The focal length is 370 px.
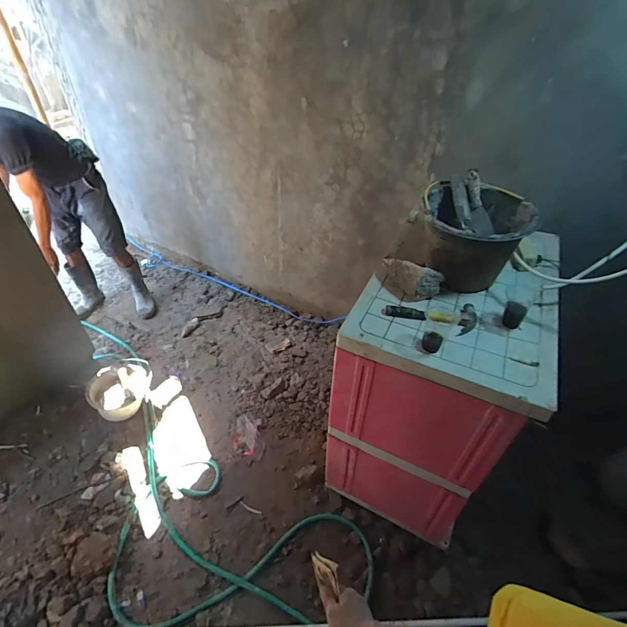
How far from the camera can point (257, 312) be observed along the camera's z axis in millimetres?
2262

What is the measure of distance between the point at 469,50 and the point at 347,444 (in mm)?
1275

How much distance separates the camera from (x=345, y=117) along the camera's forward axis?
1411 mm

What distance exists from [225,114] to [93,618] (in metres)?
1.955

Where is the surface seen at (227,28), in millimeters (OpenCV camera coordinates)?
(-340, -1120, 1469)

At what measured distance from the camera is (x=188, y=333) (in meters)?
2.106

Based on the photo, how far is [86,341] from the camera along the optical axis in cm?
175.3

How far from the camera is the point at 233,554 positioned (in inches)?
52.72

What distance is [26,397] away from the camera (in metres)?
1.604

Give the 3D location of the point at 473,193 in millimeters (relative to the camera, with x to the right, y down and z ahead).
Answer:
(443, -332, 1036)

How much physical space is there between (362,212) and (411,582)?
142.1cm

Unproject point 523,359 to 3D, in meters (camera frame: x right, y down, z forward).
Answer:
(0.476, 0.105, 0.847)

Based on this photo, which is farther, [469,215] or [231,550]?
[231,550]

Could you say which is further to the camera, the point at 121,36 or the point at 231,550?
the point at 121,36

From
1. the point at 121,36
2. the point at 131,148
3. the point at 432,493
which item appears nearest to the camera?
the point at 432,493

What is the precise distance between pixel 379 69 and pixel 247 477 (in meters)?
1.595

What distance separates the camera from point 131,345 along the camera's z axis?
2.103 metres

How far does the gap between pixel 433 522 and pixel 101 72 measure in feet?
8.732

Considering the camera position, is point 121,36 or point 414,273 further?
point 121,36

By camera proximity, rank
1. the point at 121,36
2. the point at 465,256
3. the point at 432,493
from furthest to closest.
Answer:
1. the point at 121,36
2. the point at 432,493
3. the point at 465,256

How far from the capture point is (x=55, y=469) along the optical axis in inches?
58.30

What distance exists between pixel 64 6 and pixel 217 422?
89.15 inches

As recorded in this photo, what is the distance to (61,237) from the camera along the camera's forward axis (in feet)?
6.884
